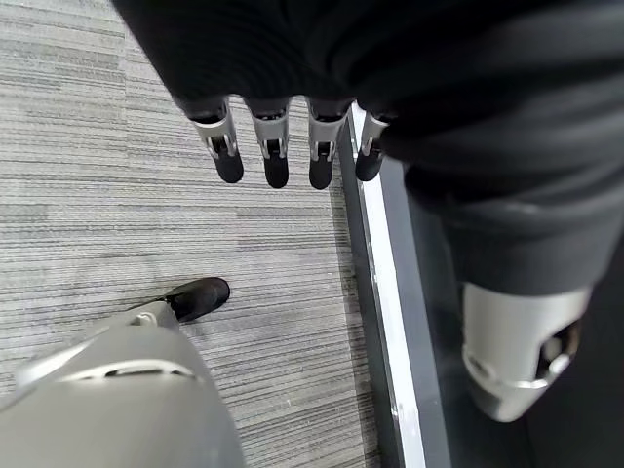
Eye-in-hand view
What is the distance between the camera and the spot at column 499, row 384 (mm)? 77mm
Next, the distance between the spot at column 428, row 268 and the spot at column 182, row 389. Report lengths in mm. 571mm
Which sits closer to the camera, the spot at column 207, row 44 or the spot at column 428, row 268, in this frame? the spot at column 207, row 44
What is the distance between the spot at column 499, row 384 and the spot at column 207, row 44, measured point to point (mm)? 105mm
which is deeper the spot at column 182, row 389 or the spot at column 400, row 206 the spot at column 400, row 206
I want to know how far the spot at column 107, row 362 is from the camera. Report lengths in mm. 182mm
Please determine how far apart the spot at column 107, row 362 and the spot at column 280, row 42 are. Report lengths in mm. 199mm
Depth reading at the spot at column 280, row 42 (mm)? 62mm
